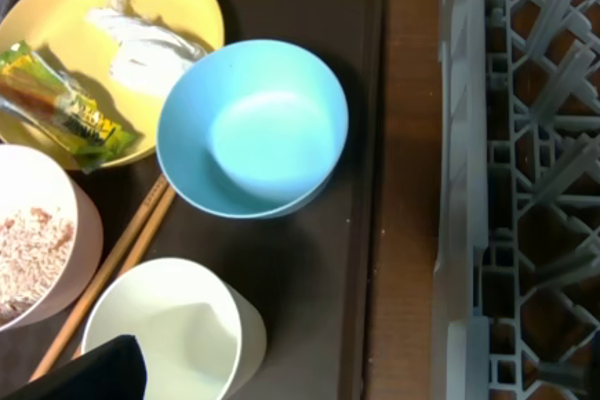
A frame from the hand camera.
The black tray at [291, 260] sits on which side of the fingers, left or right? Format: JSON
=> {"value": "left"}
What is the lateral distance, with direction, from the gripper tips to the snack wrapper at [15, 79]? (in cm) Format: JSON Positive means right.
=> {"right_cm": -25.2}
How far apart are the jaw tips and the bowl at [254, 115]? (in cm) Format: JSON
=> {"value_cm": 25.4}
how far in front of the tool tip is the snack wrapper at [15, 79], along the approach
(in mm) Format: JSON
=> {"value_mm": 262}
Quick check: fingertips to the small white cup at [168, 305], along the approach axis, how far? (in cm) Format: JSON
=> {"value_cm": 13.6}
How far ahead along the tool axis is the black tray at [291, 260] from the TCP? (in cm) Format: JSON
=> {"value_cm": 18.0}
